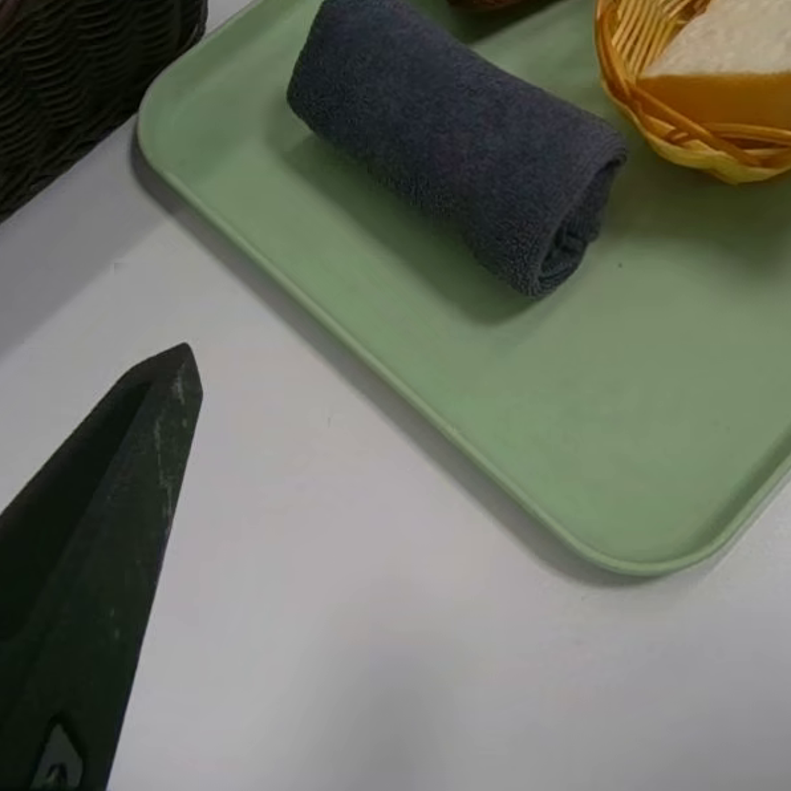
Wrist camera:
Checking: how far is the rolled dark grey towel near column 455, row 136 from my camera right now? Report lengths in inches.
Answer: 10.5 inches.
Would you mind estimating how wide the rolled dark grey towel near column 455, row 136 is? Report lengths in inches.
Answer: 2.0 inches.
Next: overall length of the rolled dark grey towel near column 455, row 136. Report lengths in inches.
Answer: 4.6 inches.
